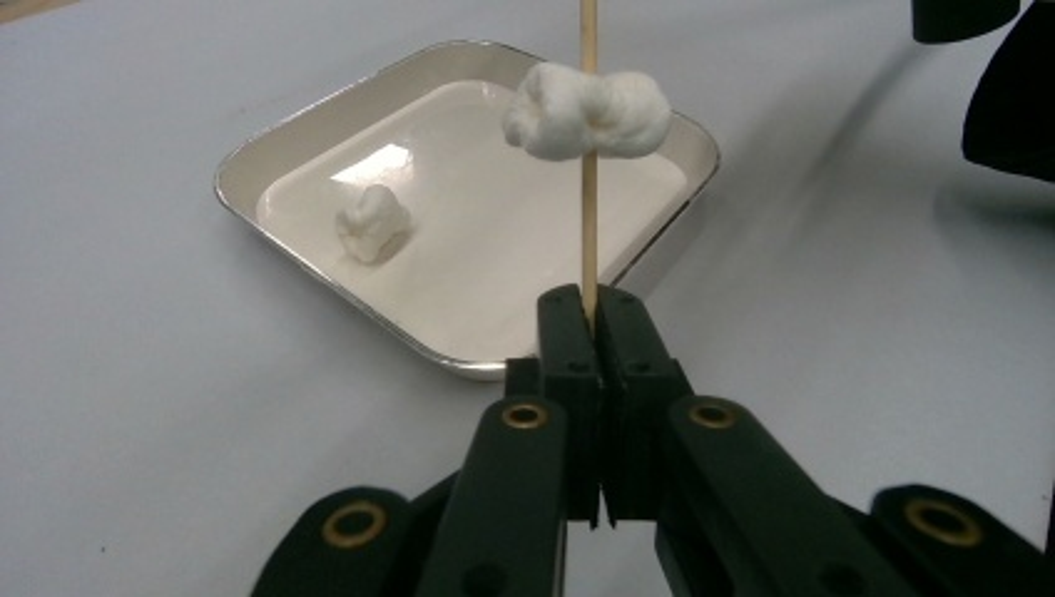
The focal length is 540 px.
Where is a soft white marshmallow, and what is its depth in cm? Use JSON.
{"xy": [374, 217], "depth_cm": 18.1}
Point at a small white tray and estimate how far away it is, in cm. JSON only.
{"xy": [404, 130], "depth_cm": 24.2}
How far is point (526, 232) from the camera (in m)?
0.202
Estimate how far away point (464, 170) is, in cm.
22.4
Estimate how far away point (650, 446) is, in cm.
7.5
